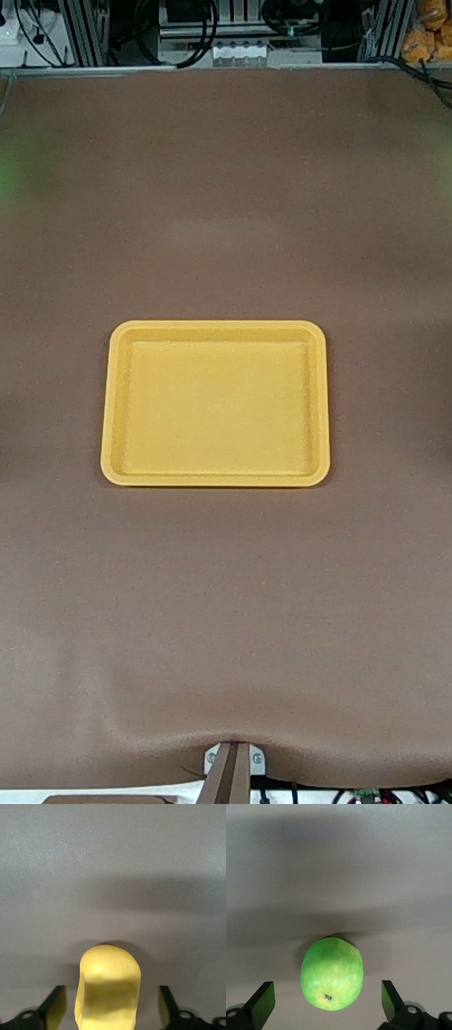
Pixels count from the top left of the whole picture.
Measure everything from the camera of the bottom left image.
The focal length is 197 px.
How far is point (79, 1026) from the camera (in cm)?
16.1
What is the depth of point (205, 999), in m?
0.194
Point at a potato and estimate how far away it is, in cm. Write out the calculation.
Location: (107, 1001)
Edges: (76, 993), (138, 1000)
Apparent span = √((138 - 76)² + (1000 - 993)²) = 62 px
Physical span ≈ 5.2 cm
Depth = focal length · physical span / apparent span = 197 · 5.2 / 62 = 16.5 cm
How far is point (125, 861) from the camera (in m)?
0.160
